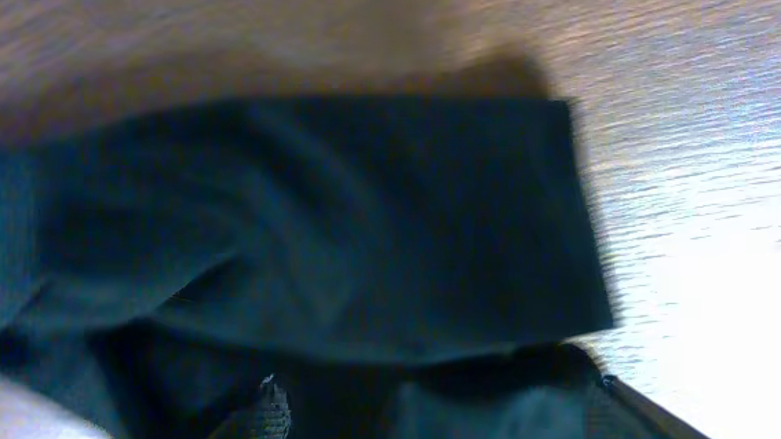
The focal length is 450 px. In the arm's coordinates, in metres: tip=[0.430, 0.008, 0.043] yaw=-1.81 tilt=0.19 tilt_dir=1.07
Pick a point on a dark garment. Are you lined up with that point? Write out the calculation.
Dark garment: pixel (296, 237)
Where the gripper would land: (458, 301)
Error right in the image: about -0.049 m
Error up in the image: about 0.017 m
Image right, in the arm's axes = (cos(yaw), sin(yaw)) = (cos(-1.81), sin(-1.81)) = (-0.237, -0.972)
Image up, in the arm's axes = (-sin(yaw), cos(yaw)) = (0.972, -0.237)
Move = error right * image right + error up * image up = -0.049 * (-0.237, -0.972) + 0.017 * (0.972, -0.237) = (0.028, 0.044) m
New position = tip + move = (0.430, 0.008) + (0.028, 0.044) = (0.458, 0.052) m
Length of the move = sqrt(0.028^2 + 0.044^2) = 0.052 m
Lined up (within 0.02 m)? 0.052 >= 0.02, so no
